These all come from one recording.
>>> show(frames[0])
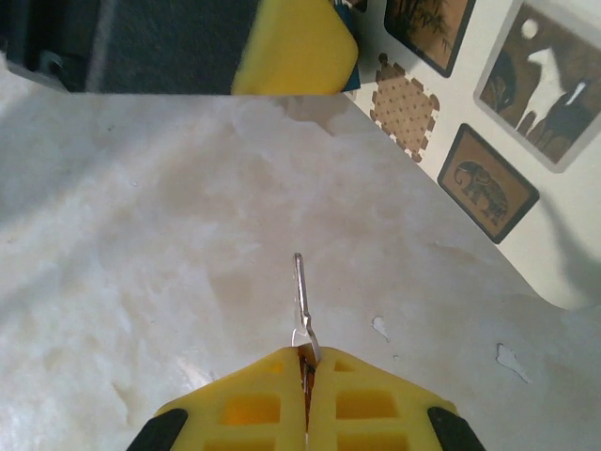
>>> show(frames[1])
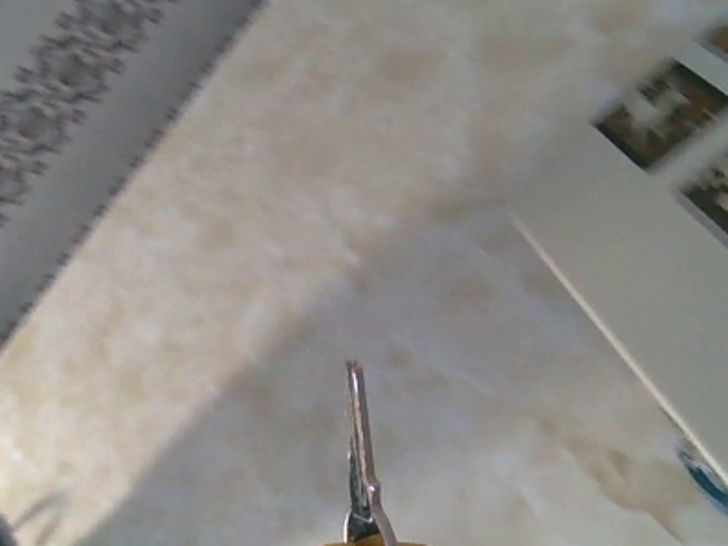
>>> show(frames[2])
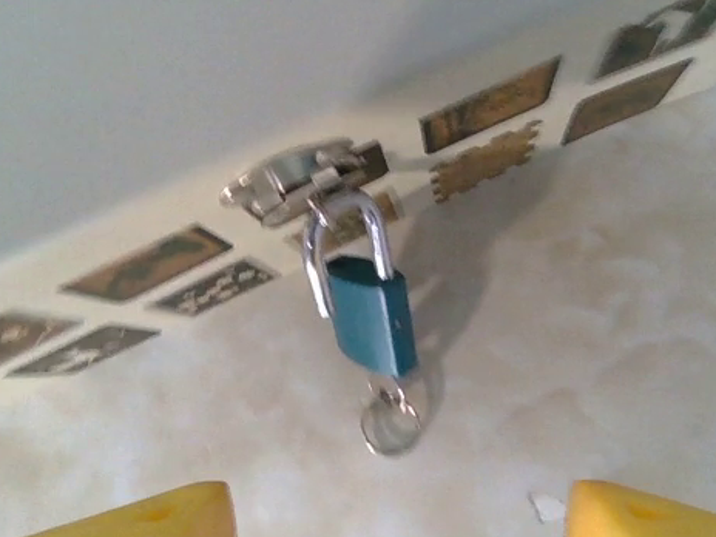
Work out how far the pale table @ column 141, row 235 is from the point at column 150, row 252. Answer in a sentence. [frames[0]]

The distance of the pale table @ column 141, row 235 from the point at column 150, row 252 is about 1.5 cm.

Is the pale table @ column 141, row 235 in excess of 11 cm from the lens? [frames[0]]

yes

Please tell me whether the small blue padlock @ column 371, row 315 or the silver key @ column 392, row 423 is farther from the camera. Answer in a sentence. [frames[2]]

In terms of distance to the camera, between the small blue padlock @ column 371, row 315 and the silver key @ column 392, row 423 the larger belongs to the silver key.

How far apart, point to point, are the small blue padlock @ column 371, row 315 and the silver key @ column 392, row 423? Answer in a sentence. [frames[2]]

Measured point to point, the small blue padlock @ column 371, row 315 and the silver key @ column 392, row 423 are 3.8 cm apart.

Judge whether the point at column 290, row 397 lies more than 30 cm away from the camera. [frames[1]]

yes

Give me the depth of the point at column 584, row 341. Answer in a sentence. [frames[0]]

The camera sees the point at column 584, row 341 at a depth of 14.1 cm.

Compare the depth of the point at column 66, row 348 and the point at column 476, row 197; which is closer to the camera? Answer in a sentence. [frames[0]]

Of the two, the point at column 66, row 348 and the point at column 476, row 197, the one nearest the camera is the point at column 476, row 197.

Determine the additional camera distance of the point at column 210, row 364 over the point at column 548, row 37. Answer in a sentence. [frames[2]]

Seen from the camera, the point at column 210, row 364 lies further off than the point at column 548, row 37 by about 7.6 cm.

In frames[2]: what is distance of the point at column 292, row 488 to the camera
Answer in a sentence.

The estimated depth of the point at column 292, row 488 from the camera is 16.1 cm.

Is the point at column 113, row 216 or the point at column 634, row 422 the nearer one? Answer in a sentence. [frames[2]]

Comparing how far the point at column 113, row 216 and the point at column 634, row 422 are from the camera, the nearer is the point at column 113, row 216.

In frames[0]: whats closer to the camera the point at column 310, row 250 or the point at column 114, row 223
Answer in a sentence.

From the camera's viewpoint, the closer of the point at column 310, row 250 and the point at column 114, row 223 is the point at column 310, row 250.

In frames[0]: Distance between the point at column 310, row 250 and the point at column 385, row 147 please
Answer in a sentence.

Going straight from the point at column 310, row 250 to the point at column 385, row 147 covers 6.7 cm.

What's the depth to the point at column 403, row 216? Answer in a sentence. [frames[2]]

The point at column 403, row 216 appears at a camera distance of 16.7 cm.

